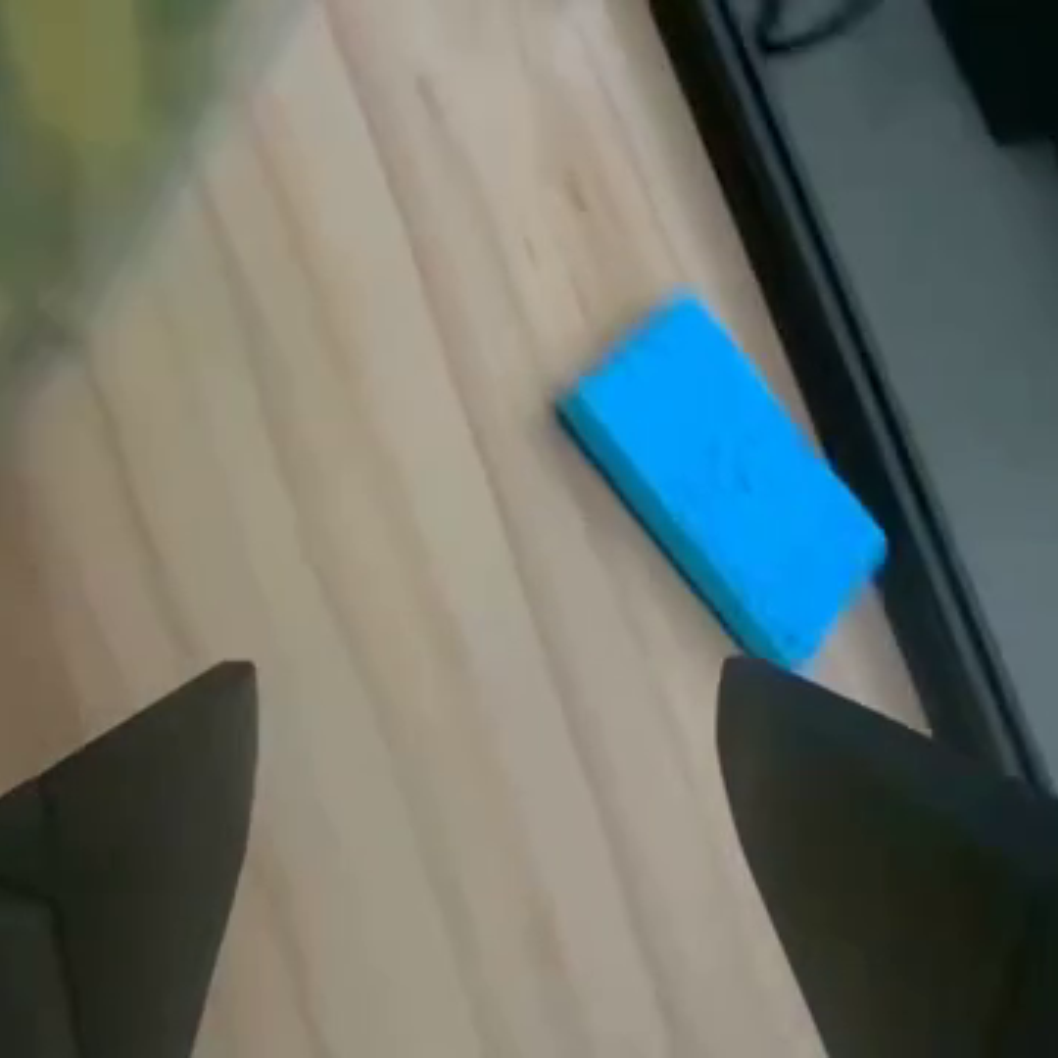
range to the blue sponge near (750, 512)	27.7 cm
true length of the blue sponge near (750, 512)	10.2 cm
